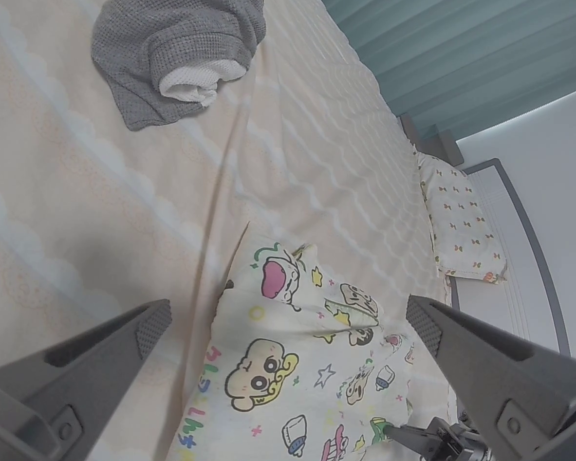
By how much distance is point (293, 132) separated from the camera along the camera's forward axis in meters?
0.327

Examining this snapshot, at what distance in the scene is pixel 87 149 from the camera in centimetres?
13.3

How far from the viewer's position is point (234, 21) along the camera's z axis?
16.6 cm

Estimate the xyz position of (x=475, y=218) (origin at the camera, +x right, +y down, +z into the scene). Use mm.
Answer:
(893, -23, 1040)

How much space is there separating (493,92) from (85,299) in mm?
1960

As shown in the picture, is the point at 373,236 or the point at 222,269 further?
the point at 373,236

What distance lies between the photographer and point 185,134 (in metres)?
0.196

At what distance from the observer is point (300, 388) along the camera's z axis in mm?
176

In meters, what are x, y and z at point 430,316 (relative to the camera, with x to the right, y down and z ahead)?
(0.050, 0.032, 0.083)

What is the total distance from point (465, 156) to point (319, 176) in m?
1.560

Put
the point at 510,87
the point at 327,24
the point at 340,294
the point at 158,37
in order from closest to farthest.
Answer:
the point at 158,37
the point at 340,294
the point at 327,24
the point at 510,87

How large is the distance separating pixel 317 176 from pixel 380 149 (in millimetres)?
432

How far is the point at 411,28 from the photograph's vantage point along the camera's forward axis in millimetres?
984

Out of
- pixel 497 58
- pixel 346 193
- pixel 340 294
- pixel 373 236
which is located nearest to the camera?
pixel 340 294

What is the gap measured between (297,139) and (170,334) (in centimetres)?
27.5

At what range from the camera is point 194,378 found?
147 millimetres

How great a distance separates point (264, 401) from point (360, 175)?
424mm

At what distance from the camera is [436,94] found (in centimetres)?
128.4

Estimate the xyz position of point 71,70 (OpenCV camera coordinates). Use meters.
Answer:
(-0.158, -0.106, 0.121)

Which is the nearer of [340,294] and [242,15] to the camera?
[242,15]

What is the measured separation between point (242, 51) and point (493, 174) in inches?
62.22

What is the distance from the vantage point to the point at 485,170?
4.042 feet
